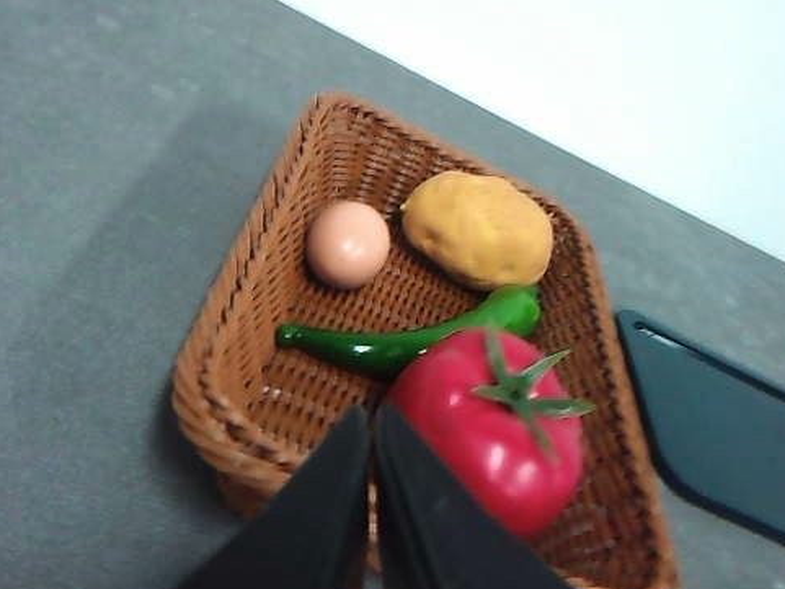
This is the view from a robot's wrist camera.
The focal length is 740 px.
Using the gripper's own axes, the move from the fingertips to the round red tomato at <490, 431> is 2 inches right, 3 inches down and 5 inches forward.
With respect to the fingers, the green pepper at <402, 336> is located on the right.
In this image, the depth of the green pepper at <402, 336> is roughly 14 inches.
